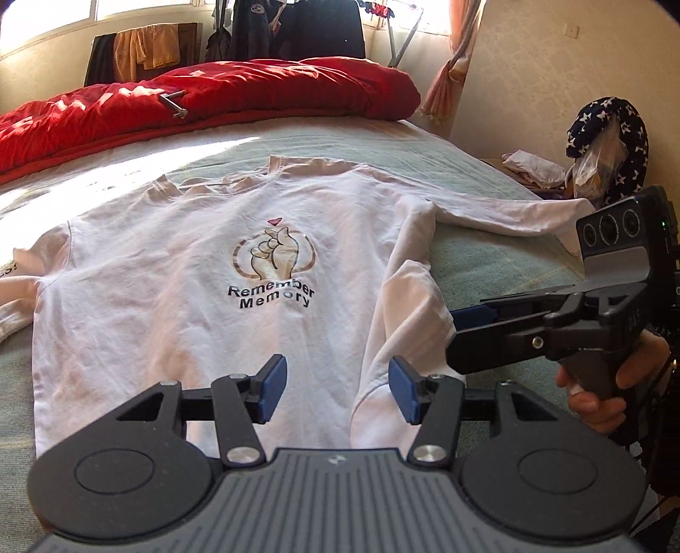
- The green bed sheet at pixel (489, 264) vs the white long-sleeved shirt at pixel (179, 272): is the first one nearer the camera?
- nope
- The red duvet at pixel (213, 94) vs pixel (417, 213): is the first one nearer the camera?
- nope
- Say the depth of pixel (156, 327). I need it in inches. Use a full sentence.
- Pixel (156, 327) appears at a camera distance of 8.2 in.
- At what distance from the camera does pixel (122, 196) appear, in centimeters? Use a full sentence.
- Pixel (122, 196) appears at a camera distance of 33.2 cm.
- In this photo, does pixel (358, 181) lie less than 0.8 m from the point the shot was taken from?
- yep
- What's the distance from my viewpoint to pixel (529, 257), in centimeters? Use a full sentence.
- The depth of pixel (529, 257) is 38.3 cm.
